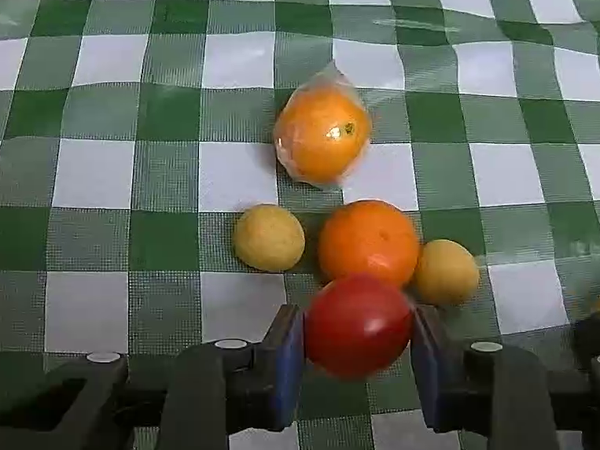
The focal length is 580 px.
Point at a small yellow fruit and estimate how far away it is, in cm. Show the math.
Location: (269, 241)
Edge pixels: (233, 238), (304, 238)
Span in the image = 304 − 233 = 71 px
Actual span ≈ 2.7 cm
Depth = focal length × actual span ÷ span in the image = 580 × 2.7 ÷ 71 = 22.1 cm
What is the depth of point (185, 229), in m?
0.224
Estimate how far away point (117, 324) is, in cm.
19.9
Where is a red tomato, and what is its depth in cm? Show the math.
Location: (357, 326)
Edge pixels: (327, 370), (386, 281)
Span in the image = √((386 − 327)² + (370 − 281)²) = 107 px
Actual span ≈ 2.8 cm
Depth = focal length × actual span ÷ span in the image = 580 × 2.8 ÷ 107 = 15.2 cm
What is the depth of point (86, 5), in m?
0.260
